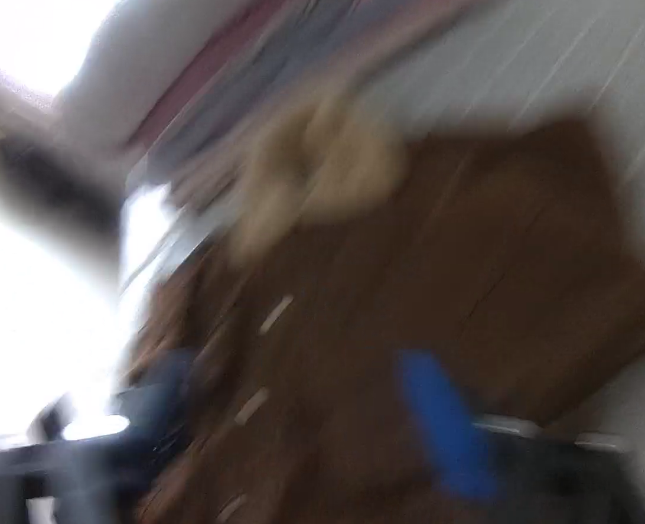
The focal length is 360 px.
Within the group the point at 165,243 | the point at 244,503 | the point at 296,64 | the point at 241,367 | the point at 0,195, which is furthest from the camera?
the point at 0,195

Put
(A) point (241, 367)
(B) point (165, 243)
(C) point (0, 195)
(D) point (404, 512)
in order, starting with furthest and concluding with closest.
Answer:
(C) point (0, 195), (B) point (165, 243), (A) point (241, 367), (D) point (404, 512)

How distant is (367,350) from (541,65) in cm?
41.3

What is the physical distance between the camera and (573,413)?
184 millimetres

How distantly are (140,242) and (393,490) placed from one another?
1164mm

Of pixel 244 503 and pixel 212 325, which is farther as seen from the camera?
pixel 212 325

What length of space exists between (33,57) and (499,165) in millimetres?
2774

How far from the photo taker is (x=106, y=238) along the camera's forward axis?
7.565ft

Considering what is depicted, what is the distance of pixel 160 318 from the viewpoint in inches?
26.26

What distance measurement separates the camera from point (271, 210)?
20.49 inches

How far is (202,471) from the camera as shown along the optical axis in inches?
15.06

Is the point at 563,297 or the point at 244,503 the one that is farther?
the point at 244,503

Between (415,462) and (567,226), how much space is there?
0.694ft

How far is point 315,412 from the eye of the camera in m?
0.346

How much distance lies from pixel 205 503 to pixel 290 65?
0.706m

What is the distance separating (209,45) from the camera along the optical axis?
557 mm

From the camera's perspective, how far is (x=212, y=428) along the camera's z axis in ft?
1.360

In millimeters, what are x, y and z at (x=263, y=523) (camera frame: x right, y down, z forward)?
(-57, 271, 303)

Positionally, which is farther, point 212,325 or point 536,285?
point 212,325

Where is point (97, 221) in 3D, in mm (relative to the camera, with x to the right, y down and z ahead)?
(-1600, -290, 2234)

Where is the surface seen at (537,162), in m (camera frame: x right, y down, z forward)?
(0.189, -0.086, 0.270)

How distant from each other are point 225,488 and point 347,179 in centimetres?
39.9

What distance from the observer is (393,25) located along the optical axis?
51.3 centimetres
